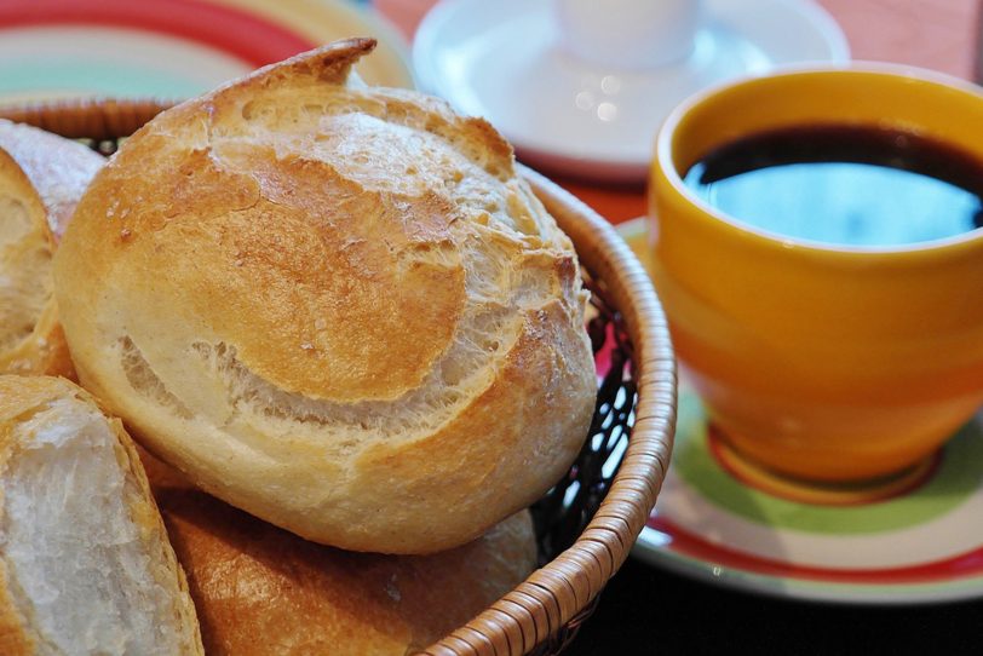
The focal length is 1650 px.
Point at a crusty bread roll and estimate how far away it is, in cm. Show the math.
Location: (334, 308)
Edge pixels: (102, 173), (578, 449)
Size in the image = sqrt((578 - 102)^2 + (449 - 173)^2) = 550 px
Actual size: about 10.0 cm
Distance from the camera = focal length * actual size / size in the image = 1650 * 10.0 / 550 = 30.0 cm
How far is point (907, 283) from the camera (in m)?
0.340
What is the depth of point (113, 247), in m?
0.305
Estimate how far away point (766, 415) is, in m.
0.374
